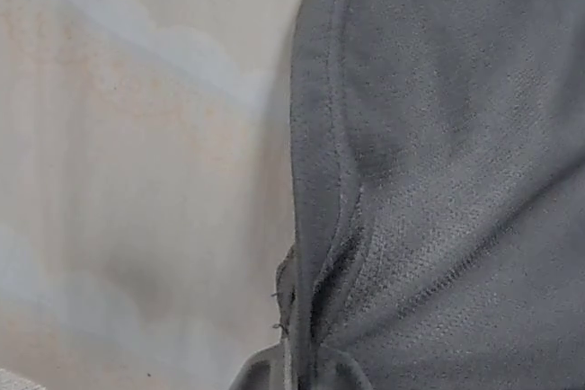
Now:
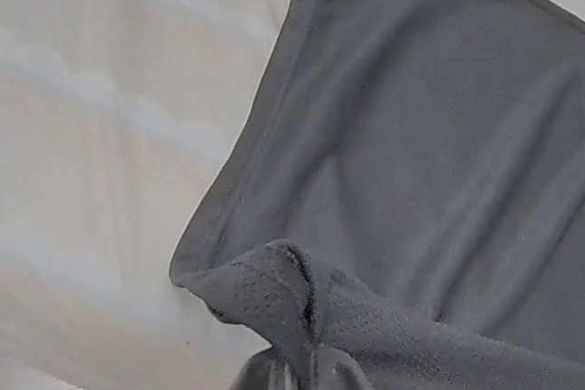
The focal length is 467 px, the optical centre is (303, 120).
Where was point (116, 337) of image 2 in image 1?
[39, 355]
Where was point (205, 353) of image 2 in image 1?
out of view
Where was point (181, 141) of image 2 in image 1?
[163, 55]
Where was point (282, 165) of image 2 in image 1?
[316, 107]
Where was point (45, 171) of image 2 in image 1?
out of view
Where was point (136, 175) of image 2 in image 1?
[85, 100]
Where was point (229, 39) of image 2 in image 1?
out of view
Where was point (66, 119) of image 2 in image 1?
out of view
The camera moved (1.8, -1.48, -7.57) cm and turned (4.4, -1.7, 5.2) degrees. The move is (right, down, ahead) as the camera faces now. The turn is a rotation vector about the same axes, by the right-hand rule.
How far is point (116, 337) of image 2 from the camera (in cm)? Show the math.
In image 1: (39, 355)
Lens distortion: too large to triangulate
Depth by eye ≈ 17.9 cm
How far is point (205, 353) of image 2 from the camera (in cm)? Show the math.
In image 1: out of view, so can't triangulate
Depth by eye ≈ 18.3 cm
